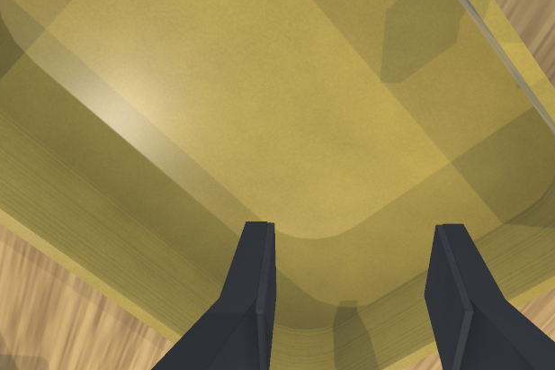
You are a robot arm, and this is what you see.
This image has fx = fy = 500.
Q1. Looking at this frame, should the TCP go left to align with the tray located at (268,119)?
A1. yes

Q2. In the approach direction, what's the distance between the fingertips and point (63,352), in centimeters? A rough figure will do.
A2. 7 cm along the approach axis.

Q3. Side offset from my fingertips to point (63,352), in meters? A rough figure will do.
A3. 0.13 m left, approximately.

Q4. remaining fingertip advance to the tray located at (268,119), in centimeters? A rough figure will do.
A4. 6 cm forward.

